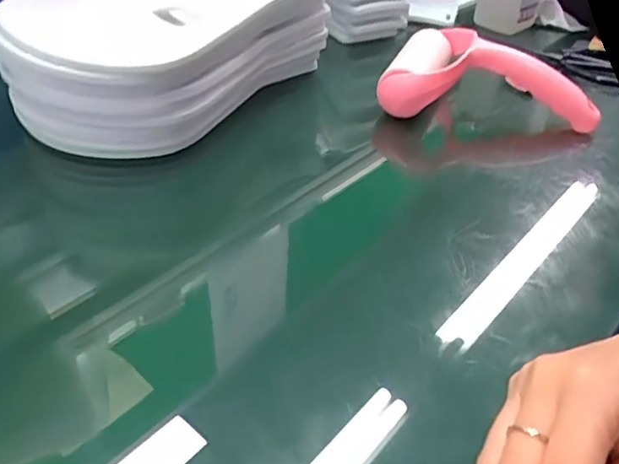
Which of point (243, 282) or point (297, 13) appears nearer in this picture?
point (297, 13)

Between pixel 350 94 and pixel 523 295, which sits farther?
pixel 523 295

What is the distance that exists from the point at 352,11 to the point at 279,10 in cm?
13.6

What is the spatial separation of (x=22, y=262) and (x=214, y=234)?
0.353m

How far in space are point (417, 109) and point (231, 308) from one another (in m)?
0.667

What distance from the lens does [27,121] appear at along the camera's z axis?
41.2cm

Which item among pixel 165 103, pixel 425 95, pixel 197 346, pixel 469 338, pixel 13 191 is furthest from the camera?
pixel 469 338

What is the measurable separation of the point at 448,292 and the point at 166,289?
1525 mm

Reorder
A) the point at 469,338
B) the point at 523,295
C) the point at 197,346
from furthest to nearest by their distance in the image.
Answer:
the point at 523,295, the point at 469,338, the point at 197,346

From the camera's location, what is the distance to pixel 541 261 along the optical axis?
5.048 ft

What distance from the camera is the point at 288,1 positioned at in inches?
17.97

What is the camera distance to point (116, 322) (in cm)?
66.5

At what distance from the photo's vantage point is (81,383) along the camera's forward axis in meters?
0.625

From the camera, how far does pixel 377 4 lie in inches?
22.81

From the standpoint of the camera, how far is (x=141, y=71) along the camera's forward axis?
1.138 feet

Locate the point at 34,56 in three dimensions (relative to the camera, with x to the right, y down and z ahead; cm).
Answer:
(-16.9, -10.8, 34.7)

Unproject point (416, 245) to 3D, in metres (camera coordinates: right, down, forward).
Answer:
(0.341, 0.044, 1.795)

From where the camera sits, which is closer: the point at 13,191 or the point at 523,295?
the point at 13,191

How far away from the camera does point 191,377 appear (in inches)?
41.80

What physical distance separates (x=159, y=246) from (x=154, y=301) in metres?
0.273

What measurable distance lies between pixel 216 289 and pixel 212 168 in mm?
531

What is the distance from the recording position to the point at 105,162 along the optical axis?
411 millimetres

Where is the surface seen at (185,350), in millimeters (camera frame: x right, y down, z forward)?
(-221, 211, 1001)
